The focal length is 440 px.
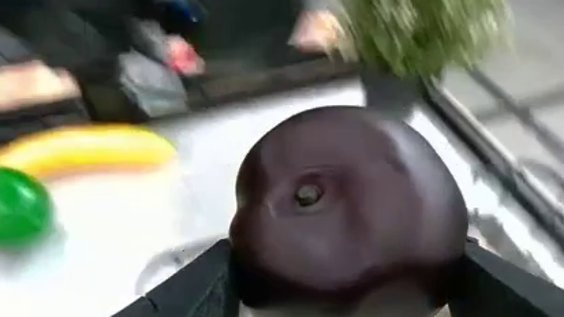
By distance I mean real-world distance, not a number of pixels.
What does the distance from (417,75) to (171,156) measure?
0.892 ft

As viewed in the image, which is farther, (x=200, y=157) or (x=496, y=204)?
(x=200, y=157)

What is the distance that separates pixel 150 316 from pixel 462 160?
18.52 inches

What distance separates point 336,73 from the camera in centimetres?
58.3

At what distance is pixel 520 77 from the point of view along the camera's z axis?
2044 millimetres

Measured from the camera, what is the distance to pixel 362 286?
3.40 inches

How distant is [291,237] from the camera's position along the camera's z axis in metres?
0.092

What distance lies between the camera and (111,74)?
19.10 inches

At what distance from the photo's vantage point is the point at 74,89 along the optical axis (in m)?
0.567

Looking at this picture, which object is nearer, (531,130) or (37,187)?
(37,187)

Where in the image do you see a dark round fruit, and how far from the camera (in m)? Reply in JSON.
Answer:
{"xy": [346, 224], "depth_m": 0.090}

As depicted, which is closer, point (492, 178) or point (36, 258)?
point (36, 258)

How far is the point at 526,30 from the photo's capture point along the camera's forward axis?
7.788ft

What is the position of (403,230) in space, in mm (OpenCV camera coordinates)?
(25, 14, 87)

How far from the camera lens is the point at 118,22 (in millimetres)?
185

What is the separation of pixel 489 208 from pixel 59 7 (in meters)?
0.403

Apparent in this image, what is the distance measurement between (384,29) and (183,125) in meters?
0.253

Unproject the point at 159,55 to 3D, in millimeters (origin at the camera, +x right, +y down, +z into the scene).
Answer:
(-147, -124, 558)
